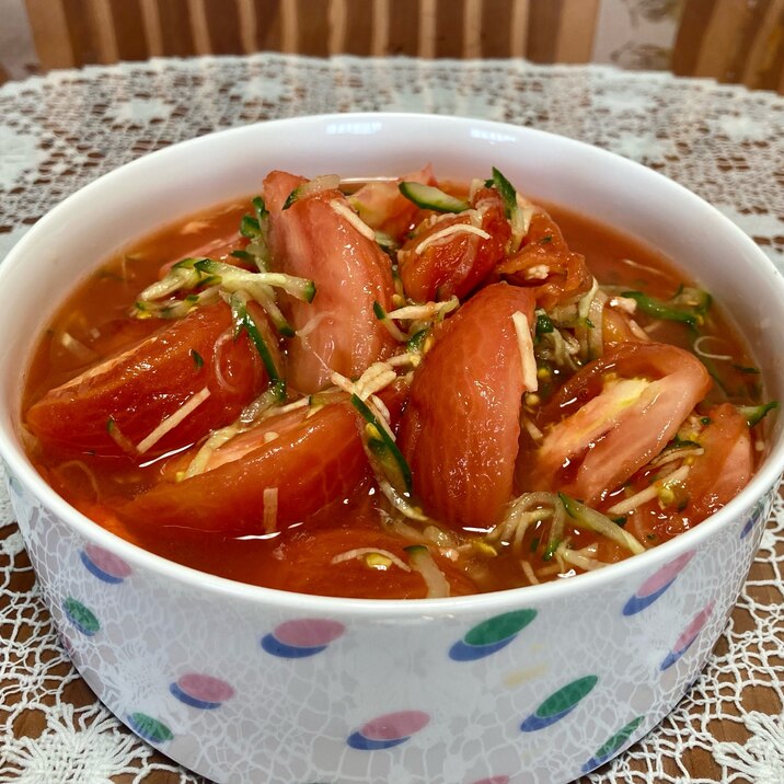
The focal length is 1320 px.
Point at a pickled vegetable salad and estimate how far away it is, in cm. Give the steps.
Pixel: (414, 392)
Edge pixels: (47, 392), (764, 414)
Apparent span = sqrt((764 - 47)**2 + (414 - 392)**2) = 717 px
Actual span ~ 17.8 cm
Distance from the camera = focal length * actual span / apparent span = 1320 * 17.8 / 717 = 32.8 cm
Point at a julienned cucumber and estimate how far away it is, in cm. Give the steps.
Pixel: (384, 446)
Edge pixels: (353, 394), (410, 492)
Apparent span = sqrt((410 - 353)**2 + (492 - 394)**2) = 113 px
Actual span ~ 2.7 cm
Distance from the camera = focal length * actual span / apparent span = 1320 * 2.7 / 113 = 31.5 cm
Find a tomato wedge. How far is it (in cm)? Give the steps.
Pixel: (258, 470)
Edge pixels: (129, 522), (359, 441)
Apparent span = sqrt((359 - 129)**2 + (522 - 441)**2) = 244 px
Actual span ~ 5.7 cm
Distance from the camera = focal length * actual span / apparent span = 1320 * 5.7 / 244 = 30.8 cm
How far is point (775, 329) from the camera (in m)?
0.352
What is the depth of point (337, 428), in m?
0.313
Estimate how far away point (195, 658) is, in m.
0.282
